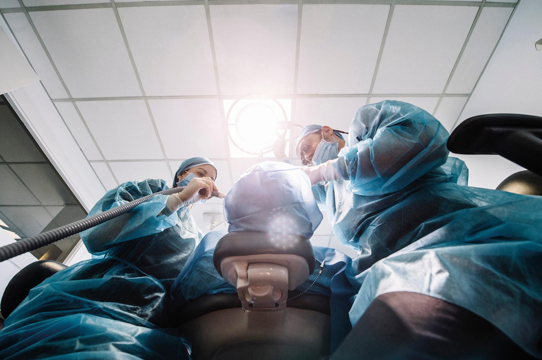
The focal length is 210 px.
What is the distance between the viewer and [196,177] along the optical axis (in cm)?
120

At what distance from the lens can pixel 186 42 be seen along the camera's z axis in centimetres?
144

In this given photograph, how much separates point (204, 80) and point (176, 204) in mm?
1053

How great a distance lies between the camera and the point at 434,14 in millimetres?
1375

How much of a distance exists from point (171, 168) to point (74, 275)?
1431mm

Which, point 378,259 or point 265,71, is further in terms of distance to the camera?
point 265,71

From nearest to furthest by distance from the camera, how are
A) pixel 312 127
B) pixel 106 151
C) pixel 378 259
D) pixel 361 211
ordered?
pixel 378 259 → pixel 361 211 → pixel 312 127 → pixel 106 151

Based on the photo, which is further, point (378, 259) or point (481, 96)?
point (481, 96)

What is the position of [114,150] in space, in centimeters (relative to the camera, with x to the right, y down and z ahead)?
(-145, -27, 191)

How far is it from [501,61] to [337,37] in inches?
46.9

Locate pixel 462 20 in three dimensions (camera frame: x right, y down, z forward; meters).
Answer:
(1.30, -1.08, 1.40)

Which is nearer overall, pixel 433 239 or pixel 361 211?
pixel 433 239

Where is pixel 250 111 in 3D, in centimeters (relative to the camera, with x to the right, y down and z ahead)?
(-14, -48, 144)

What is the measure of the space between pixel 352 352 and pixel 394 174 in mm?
557

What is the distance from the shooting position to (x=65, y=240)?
224 cm

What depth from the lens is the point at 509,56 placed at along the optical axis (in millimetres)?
1427

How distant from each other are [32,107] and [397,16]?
2785 mm

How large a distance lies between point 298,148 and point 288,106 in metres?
0.46

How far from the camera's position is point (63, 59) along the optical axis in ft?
4.89

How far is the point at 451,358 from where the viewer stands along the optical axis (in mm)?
319

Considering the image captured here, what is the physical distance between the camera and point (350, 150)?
0.84 meters

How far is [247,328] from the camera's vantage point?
23.0 inches

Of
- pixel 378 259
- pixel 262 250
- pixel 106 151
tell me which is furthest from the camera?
pixel 106 151
